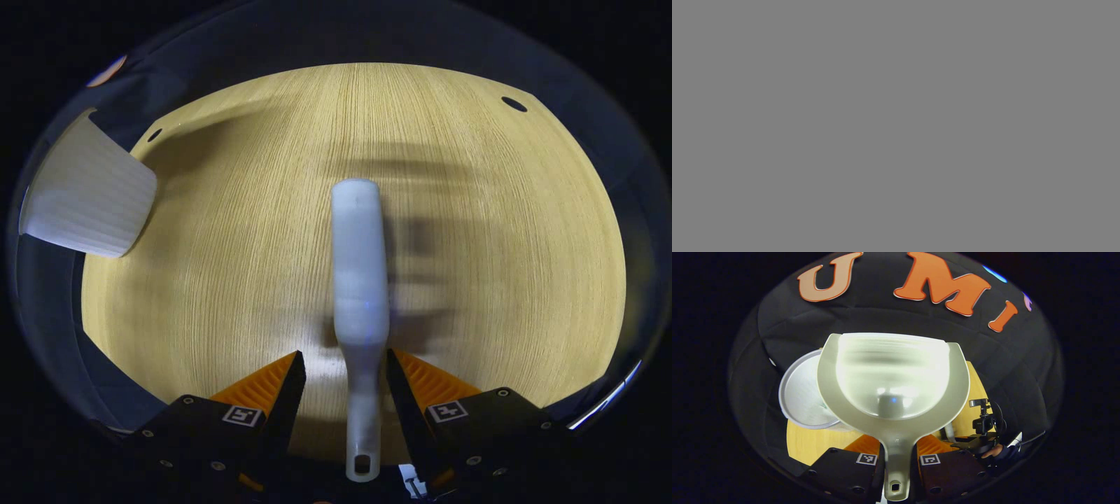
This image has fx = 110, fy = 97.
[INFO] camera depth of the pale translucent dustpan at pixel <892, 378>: 7.1 in
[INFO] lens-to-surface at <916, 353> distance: 7.2 in
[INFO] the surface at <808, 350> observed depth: 12.1 in
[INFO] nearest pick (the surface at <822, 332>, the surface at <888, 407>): The surface at <888, 407>
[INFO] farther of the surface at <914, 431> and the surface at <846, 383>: The surface at <846, 383>
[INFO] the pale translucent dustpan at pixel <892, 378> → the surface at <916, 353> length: 2.4 in
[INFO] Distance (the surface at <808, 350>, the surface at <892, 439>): 16.8 in
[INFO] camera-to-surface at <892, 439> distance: 4.2 in
